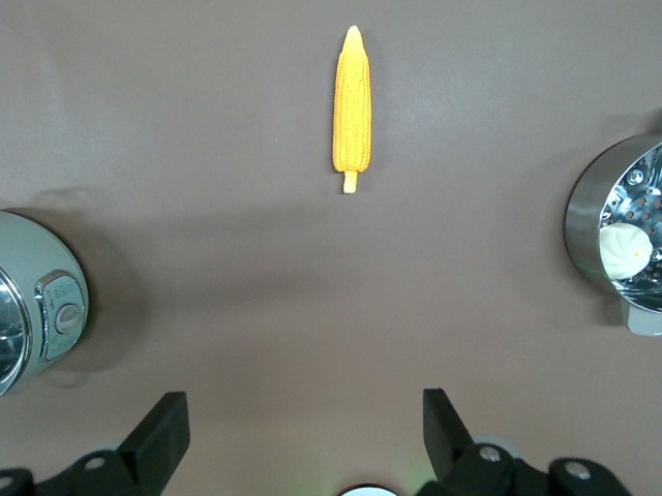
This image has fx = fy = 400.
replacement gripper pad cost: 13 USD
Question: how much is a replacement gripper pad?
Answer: 13 USD

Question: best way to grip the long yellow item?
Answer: across its narrow width, gently

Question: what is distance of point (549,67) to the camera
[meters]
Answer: 0.525

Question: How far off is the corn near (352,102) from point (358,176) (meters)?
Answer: 0.103

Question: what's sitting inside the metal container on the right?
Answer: a white rounded object

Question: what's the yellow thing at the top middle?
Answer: ear of corn

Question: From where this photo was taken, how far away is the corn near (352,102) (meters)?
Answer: 0.503

